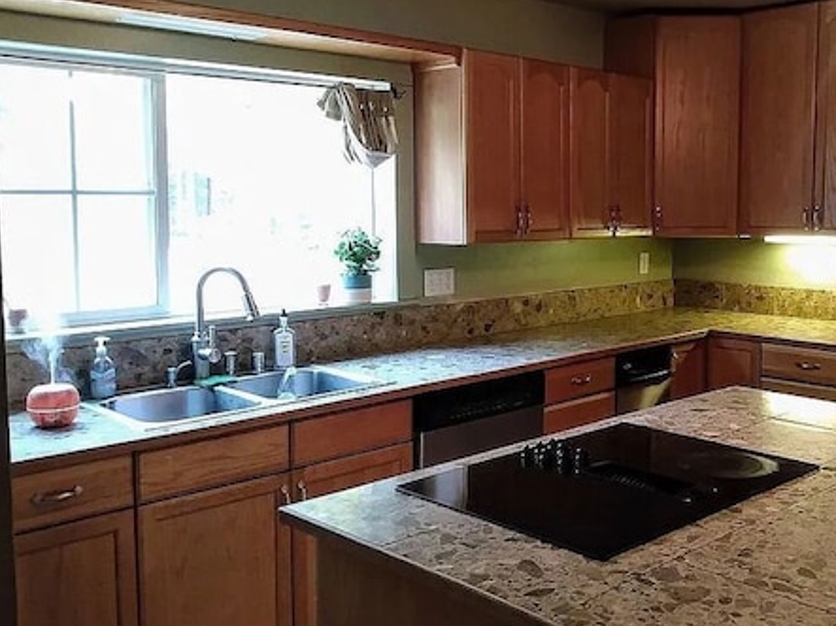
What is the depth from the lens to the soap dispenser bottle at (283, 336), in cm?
325.4
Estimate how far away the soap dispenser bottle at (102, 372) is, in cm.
279.9
